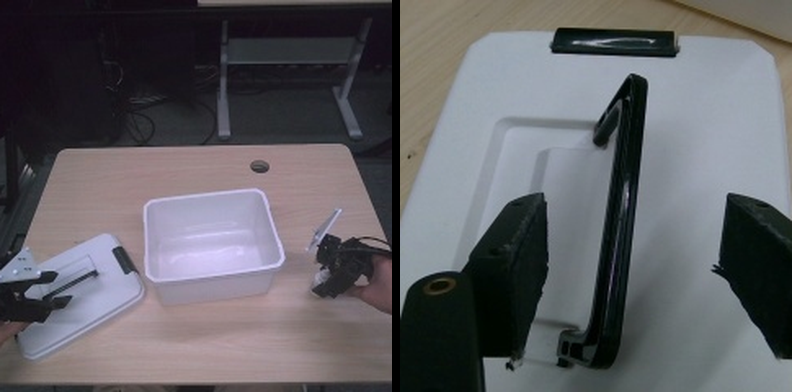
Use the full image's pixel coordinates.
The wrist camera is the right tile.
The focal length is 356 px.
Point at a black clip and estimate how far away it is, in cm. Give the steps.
Pixel: (614, 41)
Endpoints: (552, 40), (676, 44)
Apparent span = sqrt((676 - 552)^2 + (44 - 40)^2) = 124 px
Real span: about 6.8 cm
Distance from the camera = focal length * real span / apparent span = 356 * 6.8 / 124 = 19.5 cm
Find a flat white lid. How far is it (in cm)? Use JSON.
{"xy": [716, 123], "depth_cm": 17.1}
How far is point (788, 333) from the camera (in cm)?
7.4
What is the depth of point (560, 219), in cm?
16.0
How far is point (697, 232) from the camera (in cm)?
15.3
